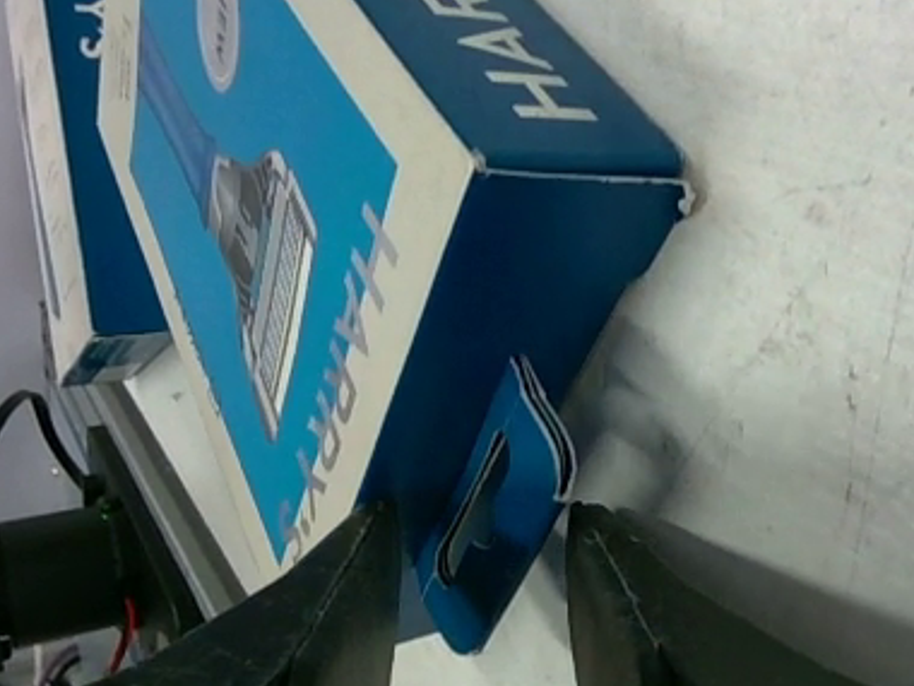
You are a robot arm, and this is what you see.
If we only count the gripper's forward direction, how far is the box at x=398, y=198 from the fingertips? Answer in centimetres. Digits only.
1.7
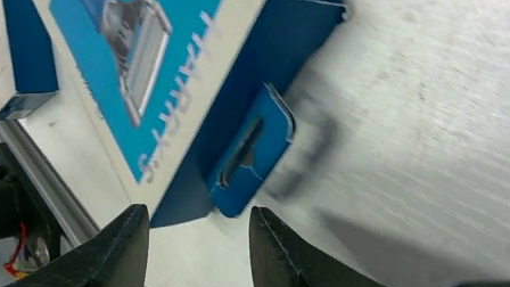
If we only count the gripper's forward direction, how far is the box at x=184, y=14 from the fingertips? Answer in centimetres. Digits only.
4.9
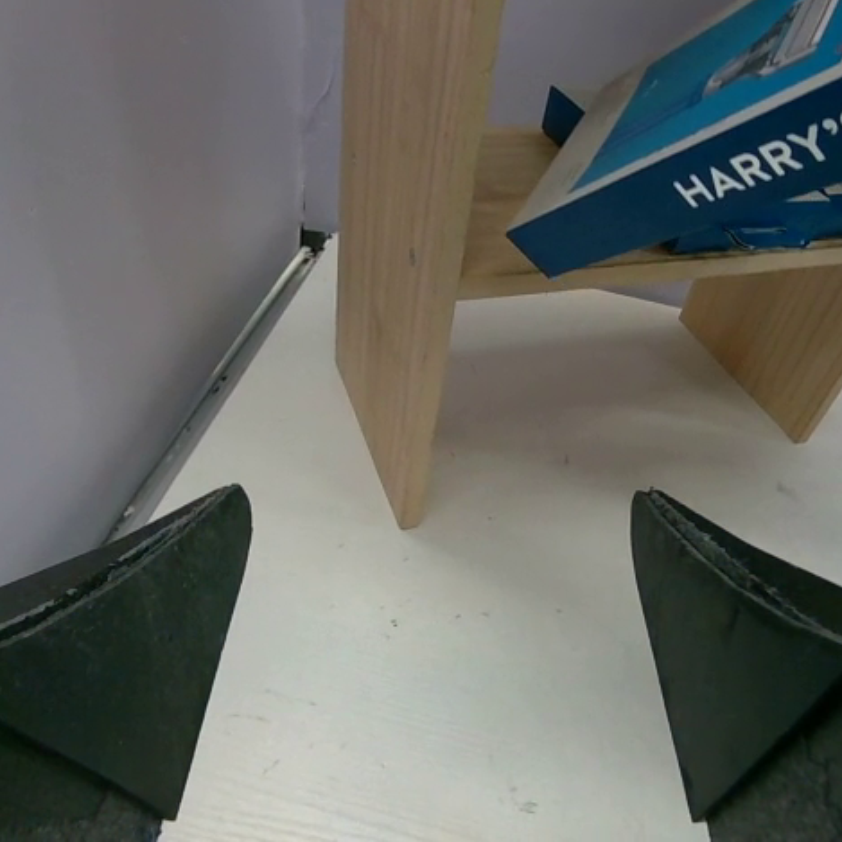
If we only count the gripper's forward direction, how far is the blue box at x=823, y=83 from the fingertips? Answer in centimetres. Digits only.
13.2
